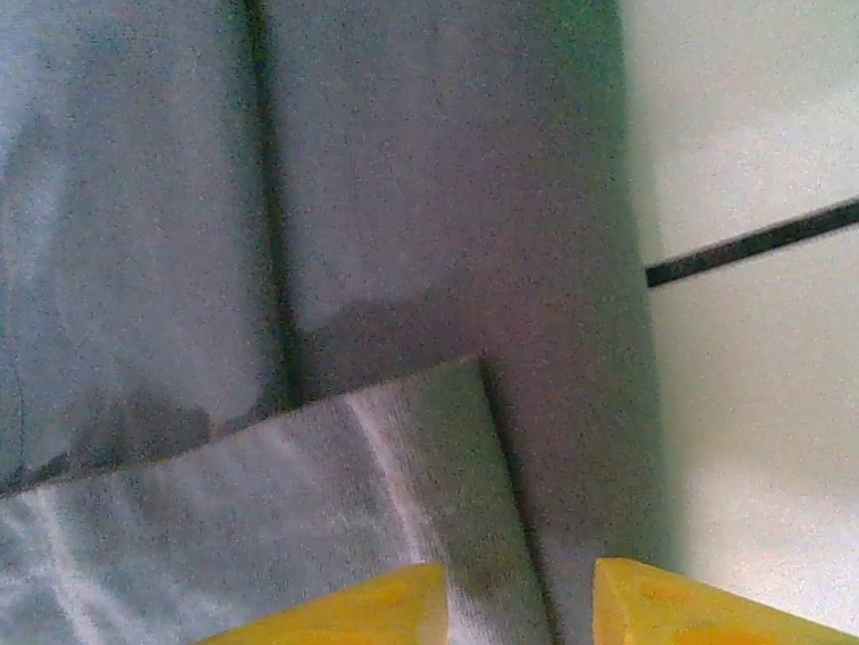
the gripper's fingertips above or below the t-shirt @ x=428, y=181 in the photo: below
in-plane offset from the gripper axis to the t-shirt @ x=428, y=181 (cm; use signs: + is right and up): (-2.0, +4.6)
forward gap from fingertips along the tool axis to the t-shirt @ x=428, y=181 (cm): 7.7
